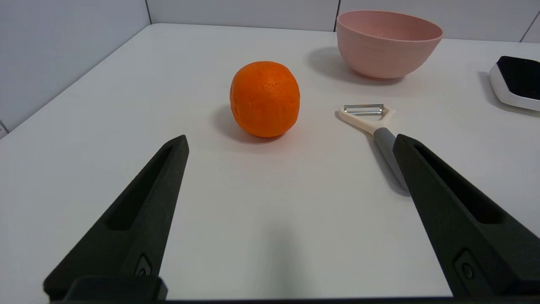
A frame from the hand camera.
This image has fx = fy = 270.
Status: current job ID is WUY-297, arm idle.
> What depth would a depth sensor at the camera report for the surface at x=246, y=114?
26.6 centimetres
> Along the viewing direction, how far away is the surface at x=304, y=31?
58.2 centimetres
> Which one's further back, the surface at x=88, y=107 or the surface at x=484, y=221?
The surface at x=88, y=107
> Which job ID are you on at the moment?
The current job ID is WUY-297.
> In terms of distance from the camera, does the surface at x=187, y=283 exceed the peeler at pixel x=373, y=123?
Nope
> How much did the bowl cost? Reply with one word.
Unknown
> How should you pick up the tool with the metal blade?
Grip it by the handle and keep clear of the blade.
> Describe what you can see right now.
Between two dark gripper fingers I see a white surface with a round orange fruit, a peeler, a pink bowl and a black and white object at the right edge.
